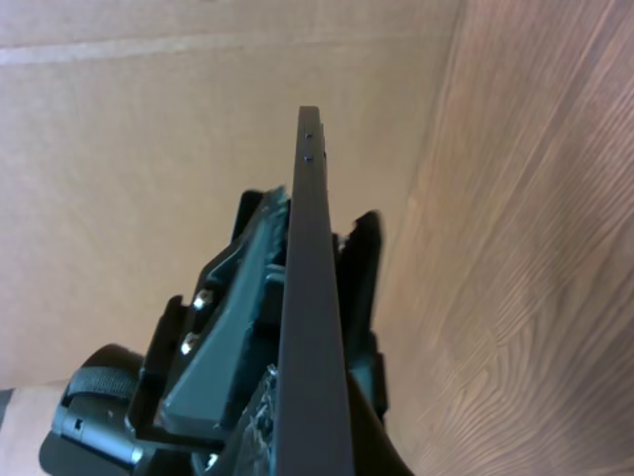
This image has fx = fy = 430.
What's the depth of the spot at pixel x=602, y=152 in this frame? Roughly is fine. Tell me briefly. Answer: 11 inches or so.
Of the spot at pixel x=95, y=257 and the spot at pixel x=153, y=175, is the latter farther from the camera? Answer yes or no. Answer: No
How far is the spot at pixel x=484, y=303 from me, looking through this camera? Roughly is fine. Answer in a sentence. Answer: The camera is 18 inches from the spot at pixel x=484, y=303.
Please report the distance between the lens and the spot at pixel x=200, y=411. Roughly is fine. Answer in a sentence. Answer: The depth is 6 inches.
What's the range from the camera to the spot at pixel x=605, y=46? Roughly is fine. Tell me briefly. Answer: Roughly 10 inches from the viewpoint.
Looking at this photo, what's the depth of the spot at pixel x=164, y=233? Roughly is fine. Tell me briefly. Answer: Somewhere near 22 inches.
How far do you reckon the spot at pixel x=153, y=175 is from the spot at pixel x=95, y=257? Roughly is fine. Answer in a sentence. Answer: It's about 7 inches.
